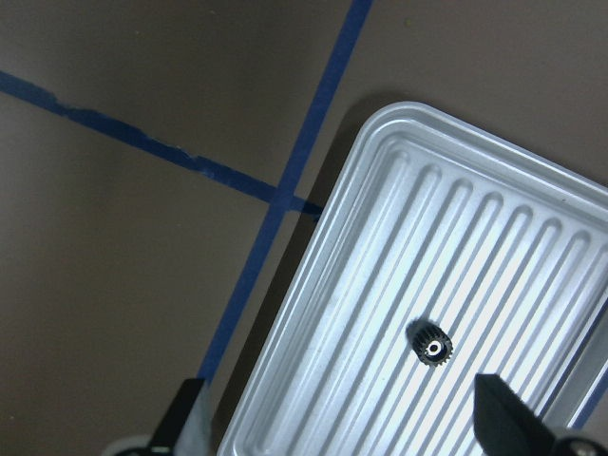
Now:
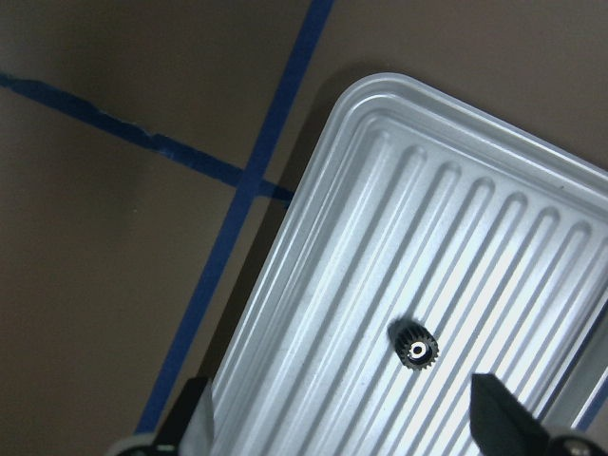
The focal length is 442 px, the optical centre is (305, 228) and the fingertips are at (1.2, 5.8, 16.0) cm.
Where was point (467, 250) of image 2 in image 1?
[478, 257]
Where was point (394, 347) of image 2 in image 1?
[412, 345]
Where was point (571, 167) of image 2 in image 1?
[571, 183]
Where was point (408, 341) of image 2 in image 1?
[425, 340]
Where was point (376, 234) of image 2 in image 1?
[396, 243]
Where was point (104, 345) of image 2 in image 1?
[146, 346]
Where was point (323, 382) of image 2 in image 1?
[347, 377]
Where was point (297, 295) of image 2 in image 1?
[324, 299]
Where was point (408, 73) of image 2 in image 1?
[424, 101]
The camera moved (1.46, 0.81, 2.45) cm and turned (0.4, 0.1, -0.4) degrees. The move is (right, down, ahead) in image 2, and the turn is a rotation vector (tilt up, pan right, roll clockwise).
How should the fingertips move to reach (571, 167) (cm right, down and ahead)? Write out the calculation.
Match in image 1: (571, 183)
Lens distortion: small
Corrected for the turn = (571, 183) rotated by (-0.4, -0.1, 0.4) degrees = (570, 188)
Disparity in y = 188 - 167 = 21 px
Pixels from centre = 188 - 228 = -40 px
Depth = (focal length * move down - pixels from centre * move ahead) / disparity = (442 * 0.81 - (-40) * 2.45) / 21 = (358.02 - (-98)) / 21 = 456.02 / 21 = 21.7 cm
Right of the camera = (x - centre x) * depth / focal length = (571 - 305) * 21.7 / 442 = 13.1 cm
Down from the camera = (y - centre y) * depth / focal length = (167 - 228) * 21.7 / 442 = -3.0 cm
Offset = (right, down, depth) - fingertips = (13.1, -3.0, 21.7) - (1.2, 5.8, 16.0) = (11.9, -8.8, 5.7) cm
Between the fingers? no
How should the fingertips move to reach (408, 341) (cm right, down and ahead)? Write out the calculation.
Match in image 1: (425, 340)
Lens distortion: small, but the shift is too small to rely on once the turn is undone
Estimated depth: about 23.2 cm
Right of the camera = (x - centre x) * depth / focal length = (408 - 305) * 23.2 / 442 = 5.4 cm
Down from the camera = (y - centre y) * depth / focal length = (341 - 228) * 23.2 / 442 = 5.9 cm
Offset = (right, down, depth) - fingertips = (5.4, 5.9, 23.2) - (1.2, 5.8, 16.0) = (4.2, 0.1, 7.2) cm
Between the fingers? no
